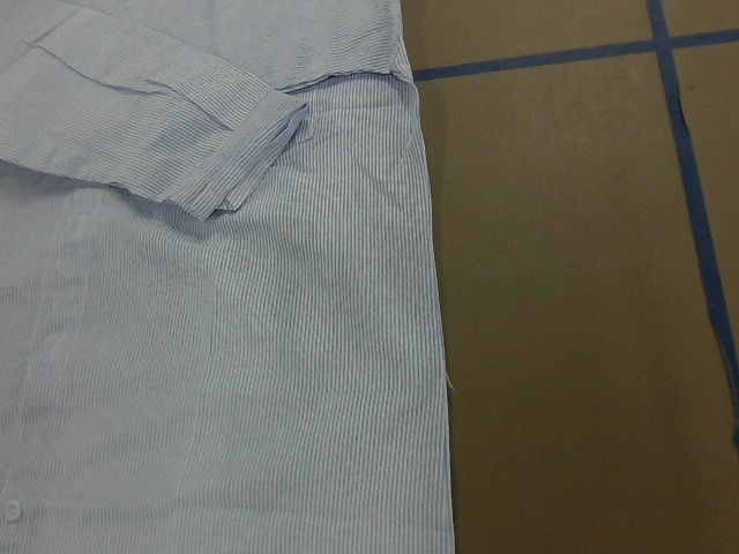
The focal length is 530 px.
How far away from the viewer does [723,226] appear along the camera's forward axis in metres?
0.308

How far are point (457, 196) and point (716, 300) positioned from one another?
0.160m

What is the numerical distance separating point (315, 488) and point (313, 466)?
0.012m

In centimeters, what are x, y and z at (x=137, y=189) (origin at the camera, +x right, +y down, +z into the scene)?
(-16.9, -6.2, 38.9)

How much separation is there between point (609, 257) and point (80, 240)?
368 mm

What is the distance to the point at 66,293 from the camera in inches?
15.13

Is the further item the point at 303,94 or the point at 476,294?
the point at 303,94

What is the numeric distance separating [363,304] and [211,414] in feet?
0.380

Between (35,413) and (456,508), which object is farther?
(35,413)

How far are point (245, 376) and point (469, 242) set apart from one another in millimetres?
164

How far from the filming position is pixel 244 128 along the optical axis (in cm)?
39.2

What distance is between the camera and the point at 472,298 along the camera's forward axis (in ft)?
1.064

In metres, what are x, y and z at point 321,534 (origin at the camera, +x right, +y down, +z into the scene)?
(-0.027, 0.143, 0.294)

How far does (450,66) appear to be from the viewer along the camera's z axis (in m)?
0.388

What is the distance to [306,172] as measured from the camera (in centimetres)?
38.0

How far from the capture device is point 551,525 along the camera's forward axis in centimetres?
27.4

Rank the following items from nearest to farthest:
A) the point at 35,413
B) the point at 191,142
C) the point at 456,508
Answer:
the point at 456,508
the point at 35,413
the point at 191,142

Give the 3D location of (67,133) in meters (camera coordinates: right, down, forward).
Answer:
(-0.245, -0.115, 0.431)

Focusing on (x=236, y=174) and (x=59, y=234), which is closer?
(x=236, y=174)

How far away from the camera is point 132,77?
43.7 cm

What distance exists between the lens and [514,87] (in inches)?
14.59

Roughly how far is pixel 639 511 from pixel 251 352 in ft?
0.767

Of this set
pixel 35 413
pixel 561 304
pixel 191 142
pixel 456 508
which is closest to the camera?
pixel 456 508
